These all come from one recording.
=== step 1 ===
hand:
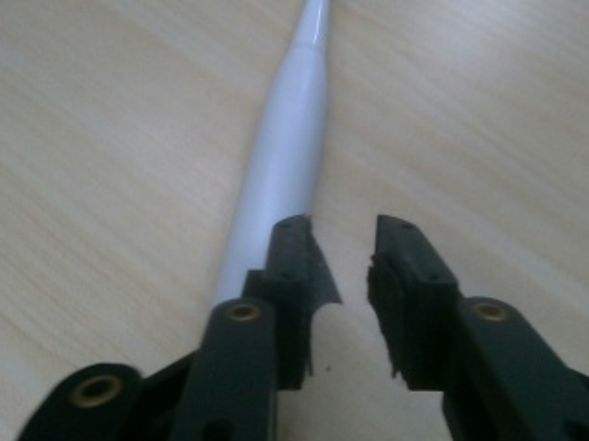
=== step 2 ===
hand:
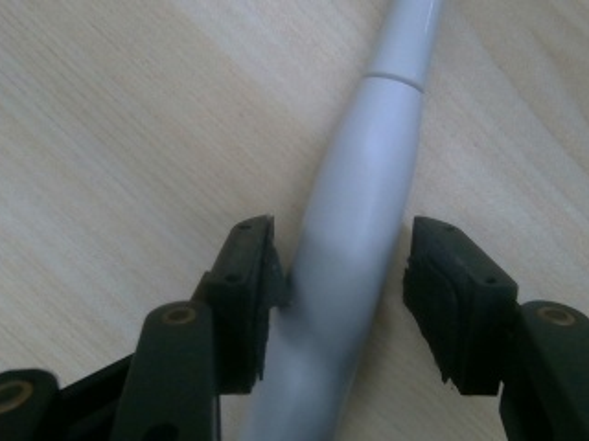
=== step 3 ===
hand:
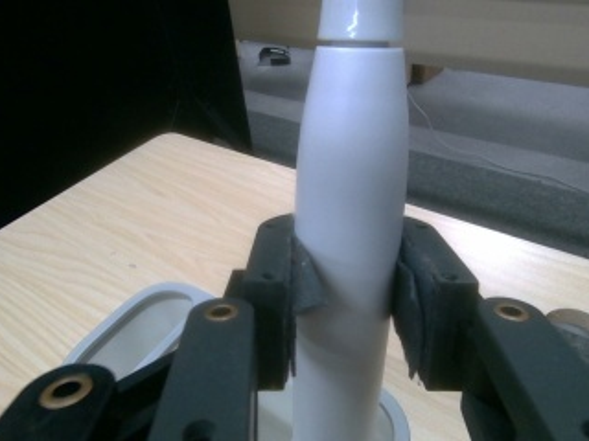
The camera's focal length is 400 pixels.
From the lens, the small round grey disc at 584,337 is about twelve inches away.
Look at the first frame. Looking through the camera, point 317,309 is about six inches away.
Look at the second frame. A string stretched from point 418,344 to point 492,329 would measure two inches.
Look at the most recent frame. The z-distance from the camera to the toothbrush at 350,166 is three inches.
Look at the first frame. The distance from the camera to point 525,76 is seven inches.
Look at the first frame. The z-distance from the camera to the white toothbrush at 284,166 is six inches.
